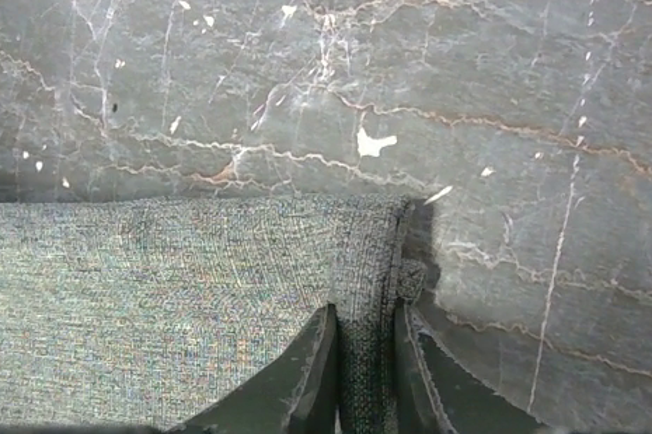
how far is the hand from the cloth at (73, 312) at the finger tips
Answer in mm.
97
